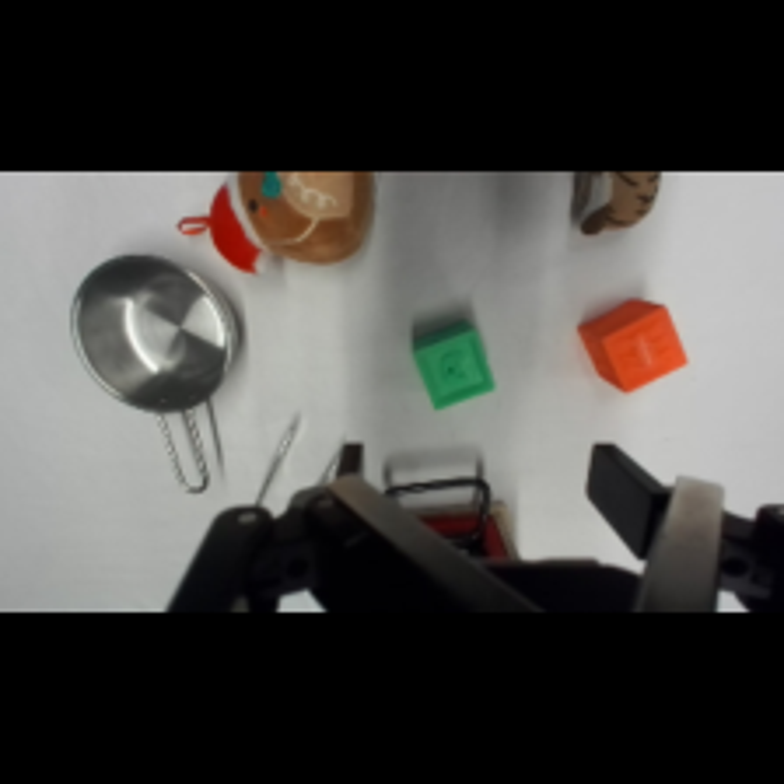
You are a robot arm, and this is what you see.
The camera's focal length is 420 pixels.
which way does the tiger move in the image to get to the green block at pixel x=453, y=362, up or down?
down

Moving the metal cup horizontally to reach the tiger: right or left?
right

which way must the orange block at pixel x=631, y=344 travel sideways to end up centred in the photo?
left

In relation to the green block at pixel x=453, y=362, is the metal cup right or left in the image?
left

